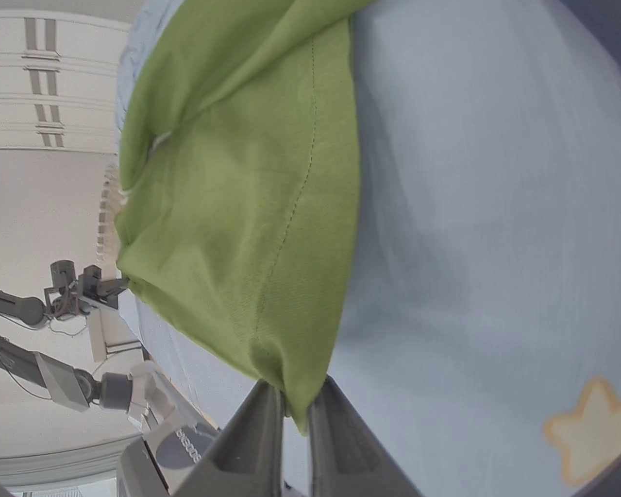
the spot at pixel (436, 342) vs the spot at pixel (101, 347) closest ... spot at pixel (436, 342)
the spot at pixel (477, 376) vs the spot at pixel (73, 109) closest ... spot at pixel (477, 376)
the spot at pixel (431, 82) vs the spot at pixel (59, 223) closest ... spot at pixel (431, 82)
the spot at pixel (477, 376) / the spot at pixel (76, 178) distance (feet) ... 10
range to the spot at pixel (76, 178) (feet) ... 6
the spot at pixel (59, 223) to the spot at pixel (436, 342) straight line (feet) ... 11
